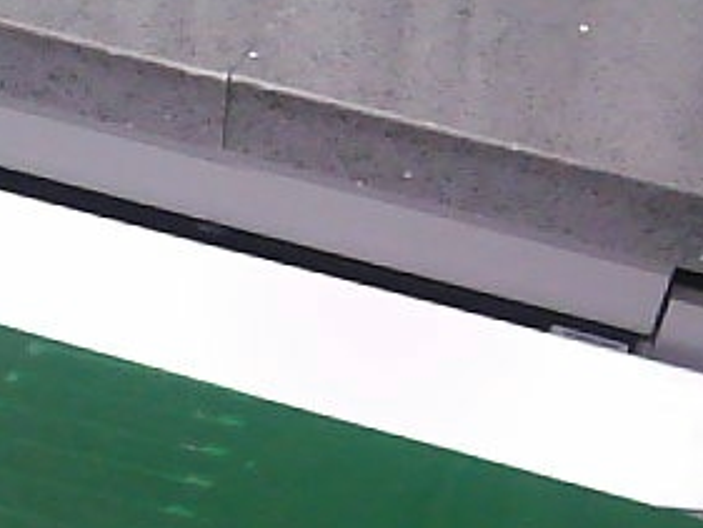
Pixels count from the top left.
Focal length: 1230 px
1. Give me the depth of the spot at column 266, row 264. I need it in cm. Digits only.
61.1
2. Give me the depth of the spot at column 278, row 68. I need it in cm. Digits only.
58.5
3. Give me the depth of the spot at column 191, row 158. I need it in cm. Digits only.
59.9
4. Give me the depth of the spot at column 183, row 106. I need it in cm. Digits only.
58.1
